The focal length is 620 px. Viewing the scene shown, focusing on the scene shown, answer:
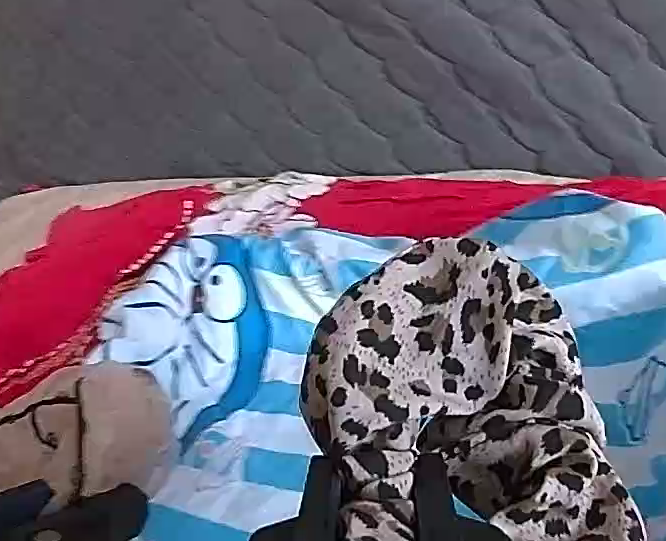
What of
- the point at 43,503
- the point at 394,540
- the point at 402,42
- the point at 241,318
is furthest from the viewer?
the point at 402,42

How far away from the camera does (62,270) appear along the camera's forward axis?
0.476m

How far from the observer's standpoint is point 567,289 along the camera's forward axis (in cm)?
27.5

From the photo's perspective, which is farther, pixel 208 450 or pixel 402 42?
pixel 402 42

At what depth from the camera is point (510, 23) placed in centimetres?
46.8

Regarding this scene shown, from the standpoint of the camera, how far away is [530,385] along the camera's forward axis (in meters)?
0.117

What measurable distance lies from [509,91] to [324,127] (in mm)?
176

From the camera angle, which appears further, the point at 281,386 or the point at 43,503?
the point at 281,386

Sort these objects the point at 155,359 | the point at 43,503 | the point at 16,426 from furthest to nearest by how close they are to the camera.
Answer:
the point at 155,359 → the point at 16,426 → the point at 43,503

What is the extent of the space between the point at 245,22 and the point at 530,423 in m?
0.525

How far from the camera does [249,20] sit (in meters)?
0.546

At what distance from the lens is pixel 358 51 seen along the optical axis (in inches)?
20.72

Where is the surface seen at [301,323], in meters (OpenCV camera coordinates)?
(-0.018, 0.031, 0.356)

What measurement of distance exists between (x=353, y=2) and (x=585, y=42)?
20.2 cm

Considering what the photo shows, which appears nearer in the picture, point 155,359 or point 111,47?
point 155,359

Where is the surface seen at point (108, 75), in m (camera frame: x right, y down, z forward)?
(-0.247, -0.215, 0.619)

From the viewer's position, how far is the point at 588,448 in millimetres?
107

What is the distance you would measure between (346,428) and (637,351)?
0.204 m

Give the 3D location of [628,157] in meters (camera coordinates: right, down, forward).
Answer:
(0.250, -0.101, 0.477)

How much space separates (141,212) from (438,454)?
0.455 metres

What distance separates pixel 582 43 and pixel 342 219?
0.249 m

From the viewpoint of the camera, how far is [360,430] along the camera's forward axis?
4.33 inches

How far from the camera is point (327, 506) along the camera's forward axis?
94 millimetres
